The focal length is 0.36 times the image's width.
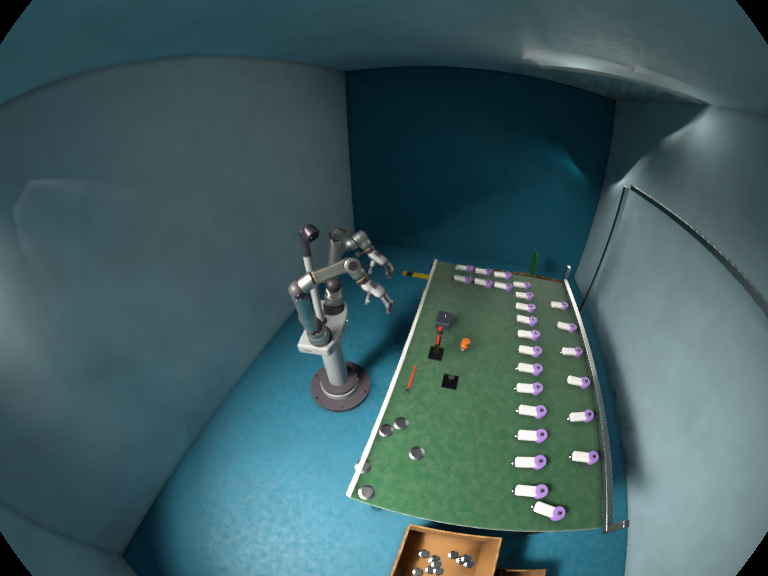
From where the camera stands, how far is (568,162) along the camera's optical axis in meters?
2.810

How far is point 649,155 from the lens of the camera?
5.250 ft

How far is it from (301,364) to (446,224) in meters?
2.831

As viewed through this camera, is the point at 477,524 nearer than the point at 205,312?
Yes

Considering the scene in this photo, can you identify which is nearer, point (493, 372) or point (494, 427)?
point (494, 427)

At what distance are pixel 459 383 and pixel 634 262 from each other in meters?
2.392

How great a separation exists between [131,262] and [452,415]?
2110mm

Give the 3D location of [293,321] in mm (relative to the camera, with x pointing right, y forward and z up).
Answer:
(-1052, 3053, -389)

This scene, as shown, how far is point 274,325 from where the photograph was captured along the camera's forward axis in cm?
286.2

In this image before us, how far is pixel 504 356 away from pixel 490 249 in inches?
106.65

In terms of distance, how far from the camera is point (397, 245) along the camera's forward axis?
4.457 metres

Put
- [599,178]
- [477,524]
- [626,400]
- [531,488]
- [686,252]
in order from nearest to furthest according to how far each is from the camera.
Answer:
[477,524], [531,488], [686,252], [626,400], [599,178]

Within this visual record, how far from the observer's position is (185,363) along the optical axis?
1.712 meters

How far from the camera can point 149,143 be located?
1.096m

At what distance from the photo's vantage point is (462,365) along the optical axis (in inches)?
61.92

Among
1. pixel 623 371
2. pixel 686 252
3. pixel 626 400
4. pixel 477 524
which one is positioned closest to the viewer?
pixel 477 524

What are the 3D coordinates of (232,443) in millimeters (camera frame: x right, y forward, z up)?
(-1278, 1807, -1312)

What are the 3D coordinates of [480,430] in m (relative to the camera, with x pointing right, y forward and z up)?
(0.495, 1.217, -0.732)

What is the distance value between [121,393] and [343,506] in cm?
171.8

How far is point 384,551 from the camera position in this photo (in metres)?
1.203

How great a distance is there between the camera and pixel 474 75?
2599 mm

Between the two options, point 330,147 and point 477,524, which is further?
point 330,147

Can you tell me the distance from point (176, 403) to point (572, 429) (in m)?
2.745
